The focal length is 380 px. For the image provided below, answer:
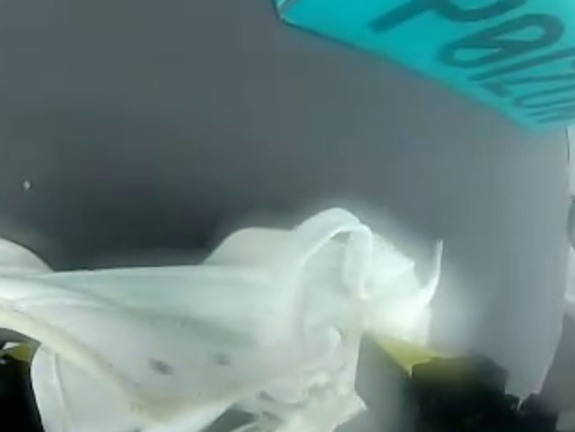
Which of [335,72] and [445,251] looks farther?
[445,251]

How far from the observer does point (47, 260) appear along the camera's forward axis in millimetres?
141

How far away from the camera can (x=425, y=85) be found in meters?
0.28

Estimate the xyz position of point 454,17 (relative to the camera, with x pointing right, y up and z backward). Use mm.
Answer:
(103, 113, -185)

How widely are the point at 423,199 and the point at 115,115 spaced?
21.8cm

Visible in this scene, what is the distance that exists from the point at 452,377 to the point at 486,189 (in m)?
0.30

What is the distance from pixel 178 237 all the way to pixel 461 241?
0.24 m

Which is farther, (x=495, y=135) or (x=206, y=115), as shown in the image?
(x=495, y=135)

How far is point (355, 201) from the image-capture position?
23.4 centimetres

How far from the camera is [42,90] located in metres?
0.14

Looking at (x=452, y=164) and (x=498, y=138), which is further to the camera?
(x=498, y=138)

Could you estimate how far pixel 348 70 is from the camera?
233 millimetres

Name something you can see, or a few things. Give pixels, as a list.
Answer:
- raised tongue (206, 337)

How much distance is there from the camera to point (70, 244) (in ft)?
0.48

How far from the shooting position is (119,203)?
159 mm

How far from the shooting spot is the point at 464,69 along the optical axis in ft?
0.84

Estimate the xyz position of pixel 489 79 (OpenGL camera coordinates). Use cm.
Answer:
(17.3, 10.9, -26.9)

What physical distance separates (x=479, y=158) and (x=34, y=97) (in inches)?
13.72
